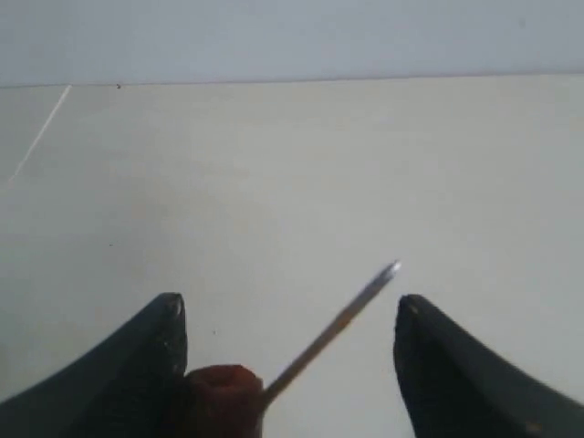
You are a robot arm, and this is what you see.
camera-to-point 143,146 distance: 19.3 inches.
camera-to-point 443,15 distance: 11.1 inches.
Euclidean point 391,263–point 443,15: 6.2 inches.
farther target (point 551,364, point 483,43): Point 483,43.
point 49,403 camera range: 2.7 inches.
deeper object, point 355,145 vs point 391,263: Point 355,145.
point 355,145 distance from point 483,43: 4.3 inches.
